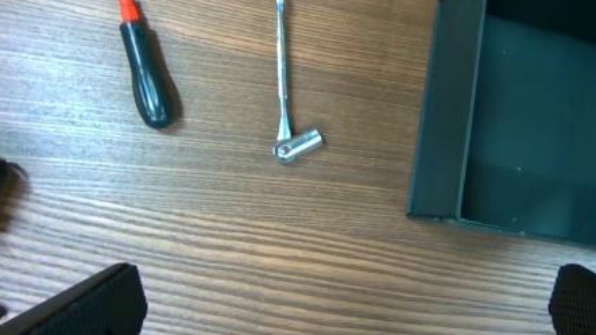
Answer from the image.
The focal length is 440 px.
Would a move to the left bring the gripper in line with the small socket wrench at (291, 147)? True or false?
true
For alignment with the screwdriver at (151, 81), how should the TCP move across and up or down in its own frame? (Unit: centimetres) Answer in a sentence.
The alignment correction needed for the screwdriver at (151, 81) in gripper coordinates is 13.2 cm left and 2.7 cm down.
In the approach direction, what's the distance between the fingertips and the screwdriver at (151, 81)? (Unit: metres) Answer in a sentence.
Measured along the approach axis, the fingertips are short of the screwdriver at (151, 81) by 0.203 m.
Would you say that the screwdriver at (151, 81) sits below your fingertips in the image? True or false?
False.
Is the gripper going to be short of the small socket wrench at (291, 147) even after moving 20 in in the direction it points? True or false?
false
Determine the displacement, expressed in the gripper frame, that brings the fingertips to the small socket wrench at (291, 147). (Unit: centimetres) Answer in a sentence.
The TCP reaches the small socket wrench at (291, 147) after a tool-frame translation of 4.1 cm left, 7.4 cm down and 19.9 cm forward.
